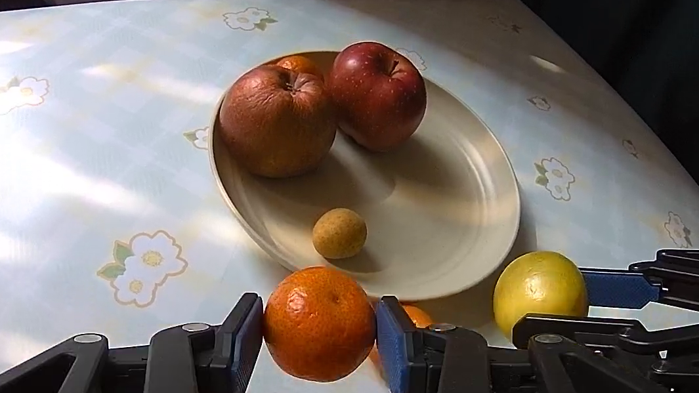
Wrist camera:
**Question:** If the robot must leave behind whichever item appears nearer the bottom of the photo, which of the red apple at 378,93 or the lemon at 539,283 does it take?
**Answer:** the red apple

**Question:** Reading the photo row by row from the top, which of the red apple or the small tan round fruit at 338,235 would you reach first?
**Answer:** the red apple

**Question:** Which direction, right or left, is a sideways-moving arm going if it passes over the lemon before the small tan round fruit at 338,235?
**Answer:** left

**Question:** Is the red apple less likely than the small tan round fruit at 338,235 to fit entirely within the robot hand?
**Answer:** yes

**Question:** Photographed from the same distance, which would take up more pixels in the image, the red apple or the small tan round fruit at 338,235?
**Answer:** the red apple

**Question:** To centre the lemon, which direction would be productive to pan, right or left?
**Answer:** right

